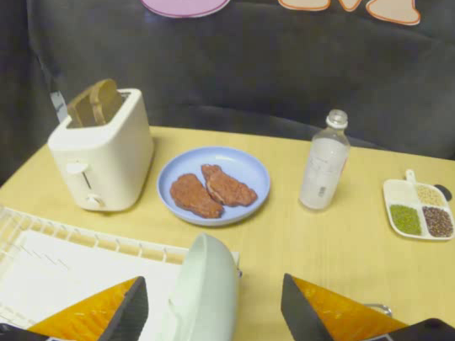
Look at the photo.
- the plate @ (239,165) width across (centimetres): 19.7
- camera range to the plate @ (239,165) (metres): 0.529
